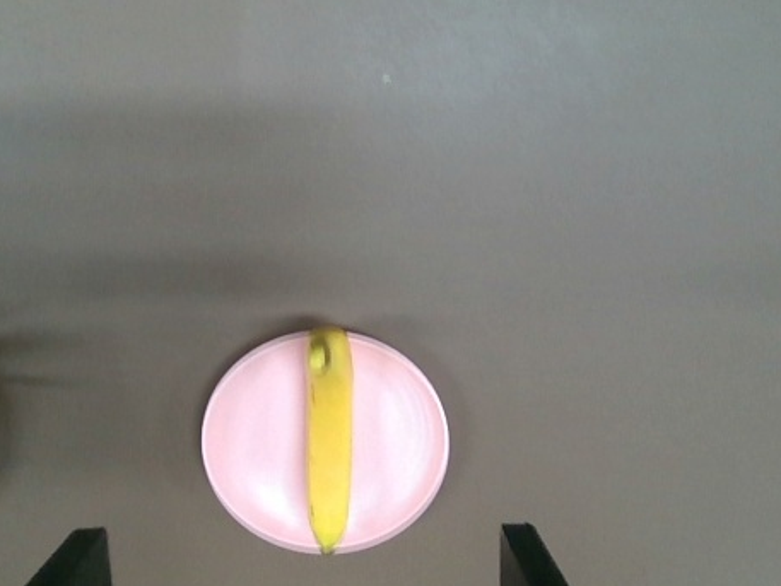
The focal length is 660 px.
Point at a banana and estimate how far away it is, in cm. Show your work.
Pixel: (328, 439)
Edge pixels: (306, 441), (352, 441)
Apparent span = 352 - 306 = 46 px
True span ≈ 3.5 cm
Depth = focal length · true span / apparent span = 660 · 3.5 / 46 = 50.2 cm
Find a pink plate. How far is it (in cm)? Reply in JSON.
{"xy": [245, 439], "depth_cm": 54.1}
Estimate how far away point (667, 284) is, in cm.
51.9
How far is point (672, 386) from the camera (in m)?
0.544
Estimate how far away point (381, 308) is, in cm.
52.2
